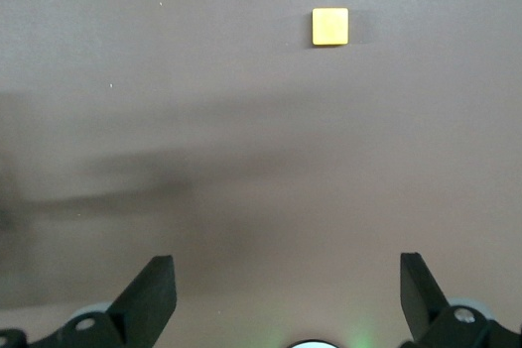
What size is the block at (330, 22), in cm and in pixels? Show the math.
Actual size ≈ 5.1 cm
Edges: (330, 8), (330, 45)
Apparent size = 45 - 8 = 37 px
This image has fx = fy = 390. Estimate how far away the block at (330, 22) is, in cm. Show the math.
Distance from the camera = focal length * actual size / apparent size = 390 * 5.1 / 37 = 53.8 cm
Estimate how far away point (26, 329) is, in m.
0.705
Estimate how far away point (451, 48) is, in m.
0.588
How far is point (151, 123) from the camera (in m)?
0.620
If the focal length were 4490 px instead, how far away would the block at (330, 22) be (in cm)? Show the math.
Distance from the camera = focal length * actual size / apparent size = 4490 * 5.1 / 37 = 618.9 cm
